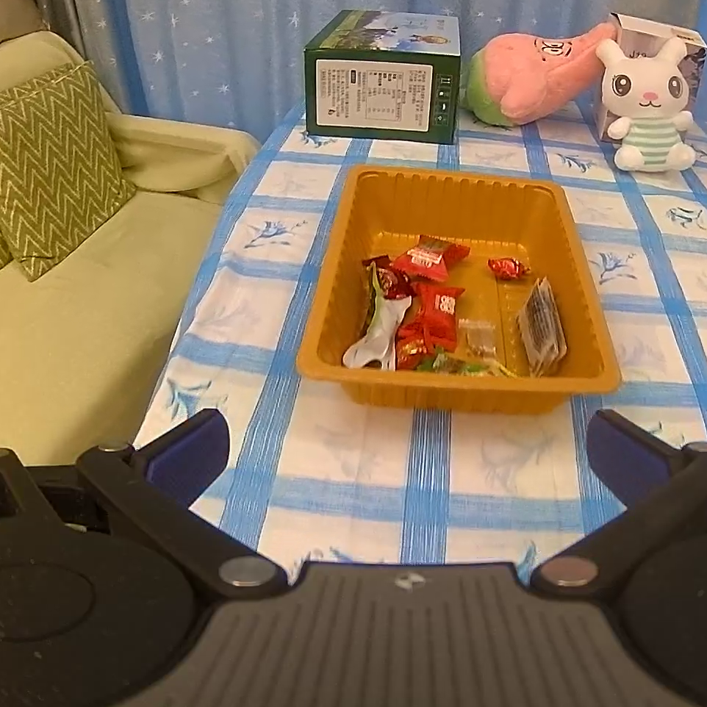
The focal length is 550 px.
With y pointing up, when moving the mouse from the white rabbit plush at (645, 92) to the red candy at (506, 269), is the vertical offset positive or negative?
Negative
If the arm picks up objects in order from the right of the image to the left, which does it grab first, the red candy at (506, 269) or the white rabbit plush at (645, 92)?
The white rabbit plush
Suppose someone exchanges the positions of the white rabbit plush at (645, 92) and the pink plush at (523, 76); where would the pink plush at (523, 76) sit relative to the white rabbit plush at (645, 92) in the photo, right or left?
Right
